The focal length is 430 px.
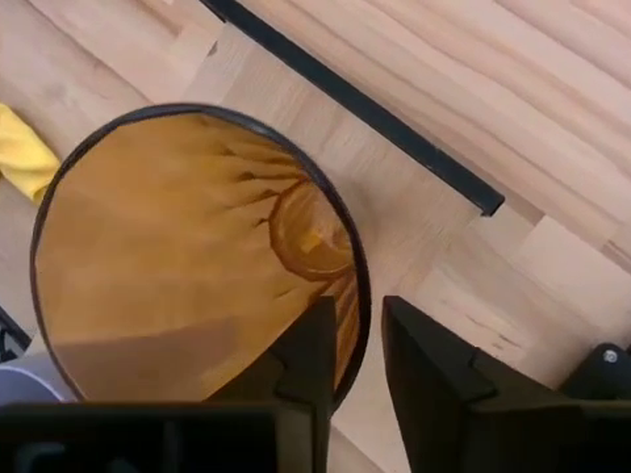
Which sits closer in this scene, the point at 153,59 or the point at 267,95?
the point at 267,95

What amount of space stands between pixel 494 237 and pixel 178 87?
1.151ft

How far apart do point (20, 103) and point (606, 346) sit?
666 mm

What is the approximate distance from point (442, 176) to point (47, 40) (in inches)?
20.47

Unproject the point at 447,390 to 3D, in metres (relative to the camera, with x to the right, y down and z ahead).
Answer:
(0.021, 0.025, 0.067)

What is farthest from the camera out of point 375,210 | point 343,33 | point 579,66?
point 343,33

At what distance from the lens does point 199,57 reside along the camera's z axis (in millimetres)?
446

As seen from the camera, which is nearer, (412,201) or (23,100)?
(412,201)

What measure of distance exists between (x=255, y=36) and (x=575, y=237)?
29.4 centimetres

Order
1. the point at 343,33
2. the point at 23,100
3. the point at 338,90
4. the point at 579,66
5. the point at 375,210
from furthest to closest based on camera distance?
the point at 23,100 > the point at 343,33 > the point at 579,66 > the point at 375,210 > the point at 338,90

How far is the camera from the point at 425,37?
1.234 feet

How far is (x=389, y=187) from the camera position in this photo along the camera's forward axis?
0.245 metres

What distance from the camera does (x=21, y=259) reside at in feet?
1.748

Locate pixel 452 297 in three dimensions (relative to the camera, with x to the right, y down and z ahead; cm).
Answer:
(12.3, 5.5, 37.8)

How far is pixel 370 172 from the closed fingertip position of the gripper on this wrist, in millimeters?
152

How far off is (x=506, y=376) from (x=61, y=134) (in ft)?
1.859

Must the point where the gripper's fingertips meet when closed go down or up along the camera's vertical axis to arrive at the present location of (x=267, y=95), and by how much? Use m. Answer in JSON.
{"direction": "up", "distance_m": 0.107}

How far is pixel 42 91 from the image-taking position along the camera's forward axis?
0.512m

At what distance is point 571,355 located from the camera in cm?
35.2

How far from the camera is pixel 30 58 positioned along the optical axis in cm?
51.5

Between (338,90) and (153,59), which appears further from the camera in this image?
(153,59)

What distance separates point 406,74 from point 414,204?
0.628ft

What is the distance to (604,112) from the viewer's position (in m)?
0.337

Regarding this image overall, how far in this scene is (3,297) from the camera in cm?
54.6

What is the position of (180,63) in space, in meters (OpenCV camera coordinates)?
(-0.142, -0.182, 0.453)

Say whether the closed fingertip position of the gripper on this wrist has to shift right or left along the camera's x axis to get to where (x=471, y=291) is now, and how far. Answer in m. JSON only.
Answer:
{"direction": "right", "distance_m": 0.124}

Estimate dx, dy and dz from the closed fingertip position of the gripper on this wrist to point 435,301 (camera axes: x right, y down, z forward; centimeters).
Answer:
(9.5, 3.9, 27.4)
